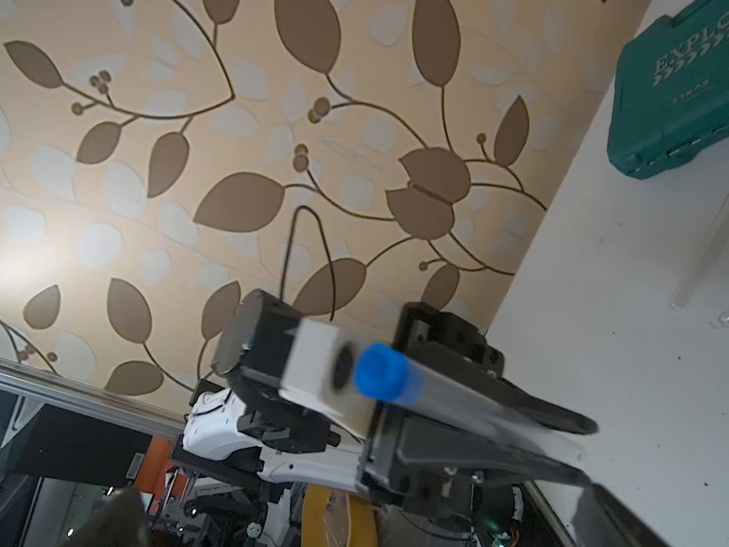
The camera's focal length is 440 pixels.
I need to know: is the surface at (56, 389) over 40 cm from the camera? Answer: yes
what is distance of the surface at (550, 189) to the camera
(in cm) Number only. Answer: 79.9
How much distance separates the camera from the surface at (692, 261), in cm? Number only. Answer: 46.2
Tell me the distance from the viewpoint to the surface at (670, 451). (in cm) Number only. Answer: 42.1
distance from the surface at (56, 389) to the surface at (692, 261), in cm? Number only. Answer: 100.0
